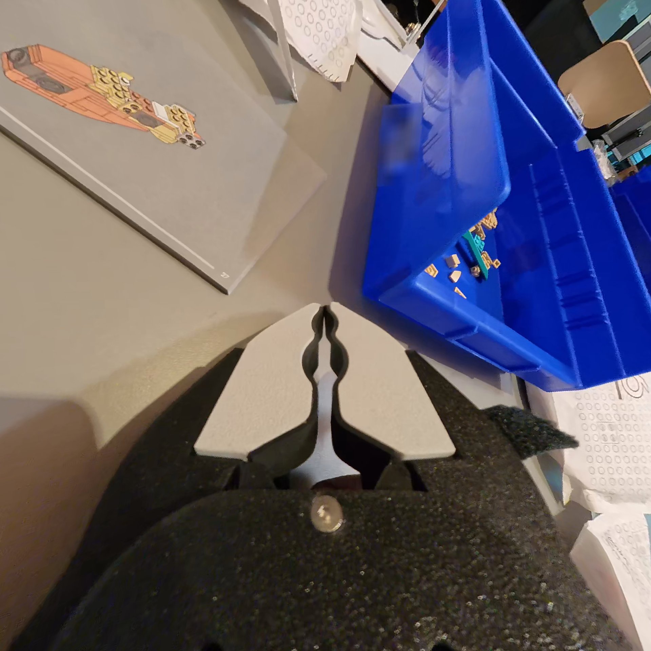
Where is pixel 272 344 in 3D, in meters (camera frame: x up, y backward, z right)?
(-0.007, -0.097, -0.019)

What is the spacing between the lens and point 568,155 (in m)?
0.31

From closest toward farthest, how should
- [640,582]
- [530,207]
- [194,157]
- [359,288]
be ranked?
[194,157]
[359,288]
[640,582]
[530,207]

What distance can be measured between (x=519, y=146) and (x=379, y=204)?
0.25 meters

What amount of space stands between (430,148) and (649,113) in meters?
2.92

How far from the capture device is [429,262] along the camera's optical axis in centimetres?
13.2

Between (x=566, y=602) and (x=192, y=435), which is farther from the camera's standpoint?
(x=192, y=435)

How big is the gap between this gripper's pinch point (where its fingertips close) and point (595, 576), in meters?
0.29

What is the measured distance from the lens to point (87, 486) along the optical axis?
0.10 metres

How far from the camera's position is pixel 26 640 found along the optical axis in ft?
0.13

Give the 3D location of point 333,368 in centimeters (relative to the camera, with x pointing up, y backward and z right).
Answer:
(-1.7, -10.8, 0.3)

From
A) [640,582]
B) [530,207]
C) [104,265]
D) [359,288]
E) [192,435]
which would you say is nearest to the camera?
[192,435]

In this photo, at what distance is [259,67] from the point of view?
0.660ft

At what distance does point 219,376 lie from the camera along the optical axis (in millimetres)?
84

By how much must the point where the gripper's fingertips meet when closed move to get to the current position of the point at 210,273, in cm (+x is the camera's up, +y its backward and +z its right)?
(1.6, 1.0, -5.6)

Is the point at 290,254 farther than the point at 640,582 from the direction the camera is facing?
No

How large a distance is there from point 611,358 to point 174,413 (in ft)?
0.98

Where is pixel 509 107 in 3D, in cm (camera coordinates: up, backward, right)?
(23.7, -29.7, 19.9)

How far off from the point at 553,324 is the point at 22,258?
1.173 feet

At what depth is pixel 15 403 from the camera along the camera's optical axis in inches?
3.58

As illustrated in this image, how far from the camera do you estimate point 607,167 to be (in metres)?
1.64

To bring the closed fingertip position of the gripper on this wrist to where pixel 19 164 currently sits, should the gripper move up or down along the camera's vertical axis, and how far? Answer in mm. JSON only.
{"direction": "up", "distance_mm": 55}

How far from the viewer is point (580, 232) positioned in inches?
10.39

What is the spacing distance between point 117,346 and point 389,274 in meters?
0.14

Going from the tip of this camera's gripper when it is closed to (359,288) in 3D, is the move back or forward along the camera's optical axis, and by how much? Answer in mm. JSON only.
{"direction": "forward", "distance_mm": 50}

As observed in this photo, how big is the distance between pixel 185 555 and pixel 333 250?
0.568 ft

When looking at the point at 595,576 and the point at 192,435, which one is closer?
the point at 192,435
